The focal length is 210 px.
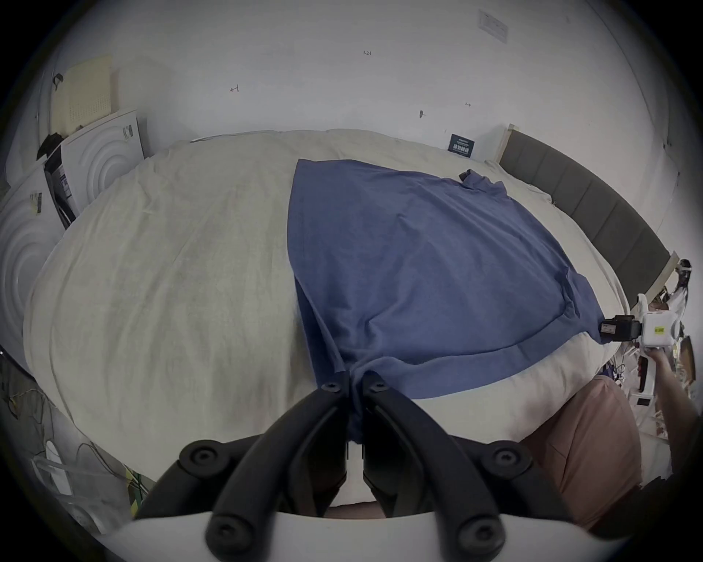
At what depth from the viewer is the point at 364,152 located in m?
0.56

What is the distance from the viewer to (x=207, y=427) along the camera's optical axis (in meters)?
0.11

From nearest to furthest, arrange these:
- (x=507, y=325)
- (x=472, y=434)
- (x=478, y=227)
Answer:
(x=472, y=434), (x=507, y=325), (x=478, y=227)

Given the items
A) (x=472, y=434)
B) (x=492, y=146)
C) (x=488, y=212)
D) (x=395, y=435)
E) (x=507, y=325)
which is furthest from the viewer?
(x=492, y=146)

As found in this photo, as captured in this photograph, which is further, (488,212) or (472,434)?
(488,212)

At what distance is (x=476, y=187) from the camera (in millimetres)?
466

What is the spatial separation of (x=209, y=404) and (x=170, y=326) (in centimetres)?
9.0

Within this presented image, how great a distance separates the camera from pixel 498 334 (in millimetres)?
194

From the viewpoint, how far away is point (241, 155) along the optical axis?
46.3 cm

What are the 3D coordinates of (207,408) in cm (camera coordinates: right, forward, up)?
(-11.5, 12.0, -10.2)

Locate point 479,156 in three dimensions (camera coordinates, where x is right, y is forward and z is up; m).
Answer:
(0.823, 1.025, 0.808)

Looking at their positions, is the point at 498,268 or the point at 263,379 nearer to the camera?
the point at 263,379

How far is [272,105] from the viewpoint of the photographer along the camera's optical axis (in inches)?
29.45

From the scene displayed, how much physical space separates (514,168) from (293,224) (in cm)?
130.6

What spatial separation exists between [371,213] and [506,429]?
320 mm

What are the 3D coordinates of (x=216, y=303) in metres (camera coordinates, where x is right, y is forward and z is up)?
(-0.134, 0.178, -0.022)

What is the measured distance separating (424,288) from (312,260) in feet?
0.42

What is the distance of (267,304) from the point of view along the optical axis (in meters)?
0.19

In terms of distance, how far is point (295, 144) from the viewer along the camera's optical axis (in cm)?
55.6

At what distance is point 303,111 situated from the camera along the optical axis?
2.617ft

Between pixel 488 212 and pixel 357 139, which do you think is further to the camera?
pixel 357 139

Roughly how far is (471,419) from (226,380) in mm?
217

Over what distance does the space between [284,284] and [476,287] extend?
0.747ft
